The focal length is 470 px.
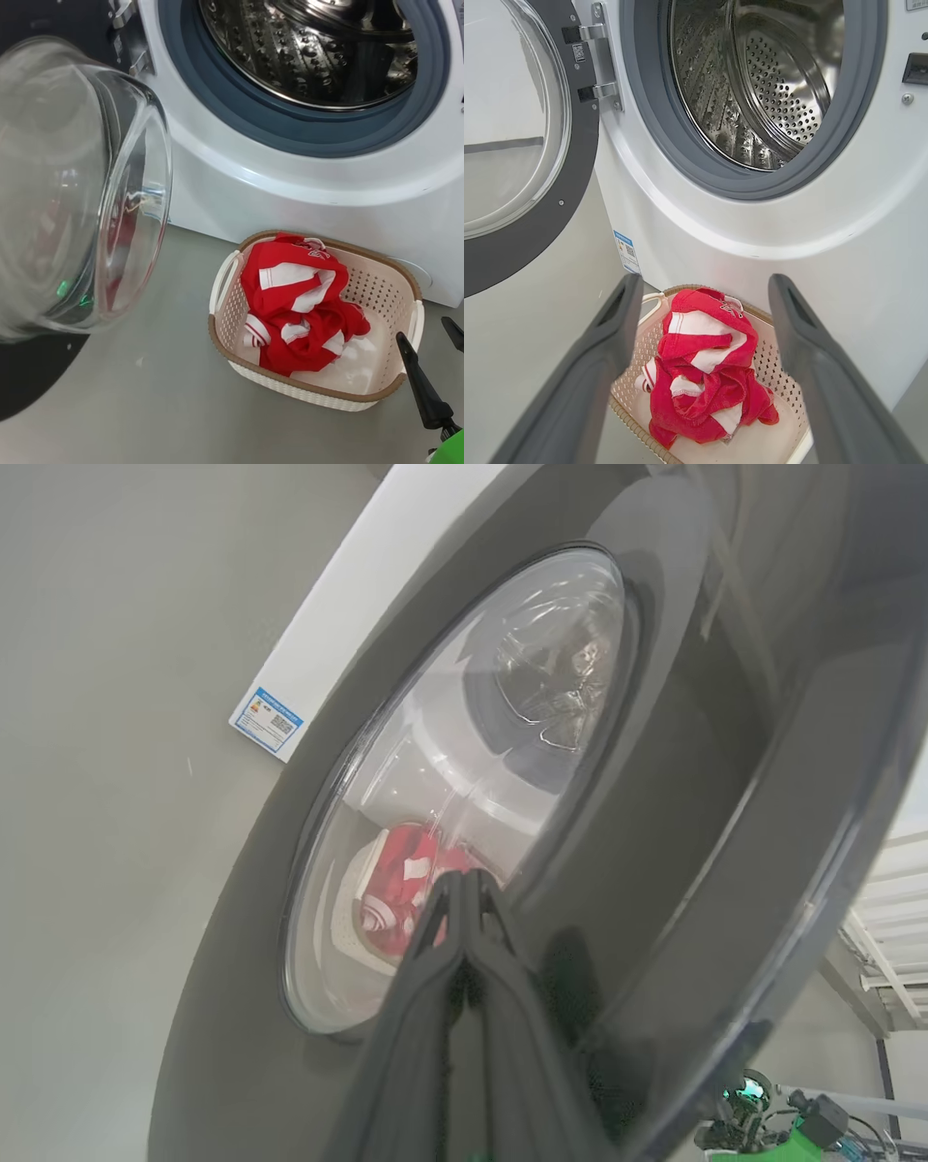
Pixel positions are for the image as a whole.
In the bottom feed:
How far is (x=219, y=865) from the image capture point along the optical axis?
0.671m

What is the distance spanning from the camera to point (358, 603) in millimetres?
473

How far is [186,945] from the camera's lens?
1.987 feet

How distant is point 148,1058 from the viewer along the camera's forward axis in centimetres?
53.1

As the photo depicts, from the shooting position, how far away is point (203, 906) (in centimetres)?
63.6

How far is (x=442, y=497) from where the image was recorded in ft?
1.347
